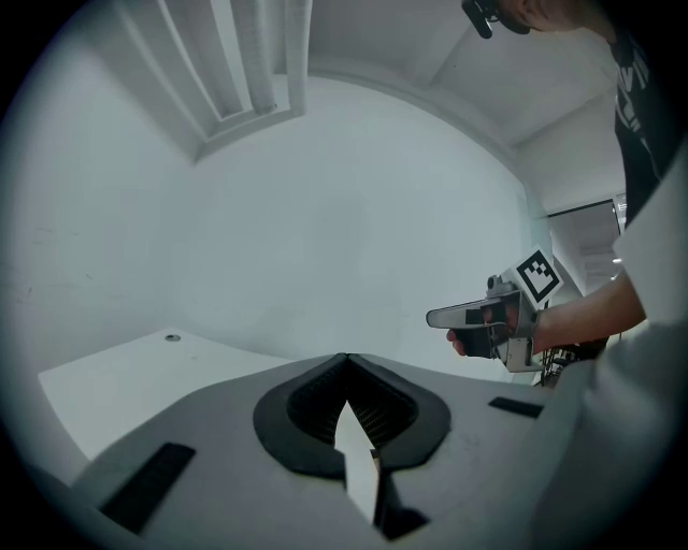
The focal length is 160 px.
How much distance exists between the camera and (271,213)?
67.4 cm

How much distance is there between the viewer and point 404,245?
0.778 metres

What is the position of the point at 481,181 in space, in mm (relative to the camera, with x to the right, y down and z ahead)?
(1038, -713, 924)

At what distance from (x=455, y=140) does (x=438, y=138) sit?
8.02 inches

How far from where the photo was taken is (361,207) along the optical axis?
74.5cm

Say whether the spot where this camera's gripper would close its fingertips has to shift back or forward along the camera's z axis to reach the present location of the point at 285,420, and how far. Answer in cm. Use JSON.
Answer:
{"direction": "back", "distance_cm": 6.8}

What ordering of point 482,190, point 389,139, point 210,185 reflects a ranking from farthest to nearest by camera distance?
point 482,190
point 389,139
point 210,185

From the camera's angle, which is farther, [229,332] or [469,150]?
[469,150]

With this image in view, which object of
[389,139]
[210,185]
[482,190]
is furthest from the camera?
[482,190]

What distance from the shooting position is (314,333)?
2.266 ft

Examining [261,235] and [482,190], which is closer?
[261,235]

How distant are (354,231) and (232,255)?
1.848 ft

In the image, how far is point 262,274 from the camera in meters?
0.660

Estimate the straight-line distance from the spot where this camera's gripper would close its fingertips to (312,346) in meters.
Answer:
0.658

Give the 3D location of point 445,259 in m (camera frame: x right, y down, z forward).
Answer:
(0.560, -0.081, 0.822)

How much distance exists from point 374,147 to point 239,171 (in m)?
0.733

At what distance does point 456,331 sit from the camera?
0.652ft

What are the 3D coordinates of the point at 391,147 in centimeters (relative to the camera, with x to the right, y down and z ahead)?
(27.2, -74.1, 79.1)

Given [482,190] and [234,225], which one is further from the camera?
[482,190]

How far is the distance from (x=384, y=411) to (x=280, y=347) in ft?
2.368

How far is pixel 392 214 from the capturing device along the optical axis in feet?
2.533

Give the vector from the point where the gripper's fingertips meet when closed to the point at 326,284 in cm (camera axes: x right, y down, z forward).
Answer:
(-9.1, -0.8, 59.7)

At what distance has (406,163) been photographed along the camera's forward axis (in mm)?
802

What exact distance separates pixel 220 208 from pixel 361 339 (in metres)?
0.916

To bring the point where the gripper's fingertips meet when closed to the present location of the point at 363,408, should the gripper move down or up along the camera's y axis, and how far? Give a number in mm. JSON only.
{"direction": "down", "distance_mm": 29}

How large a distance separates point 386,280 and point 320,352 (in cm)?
45.3

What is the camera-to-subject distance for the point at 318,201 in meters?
0.712
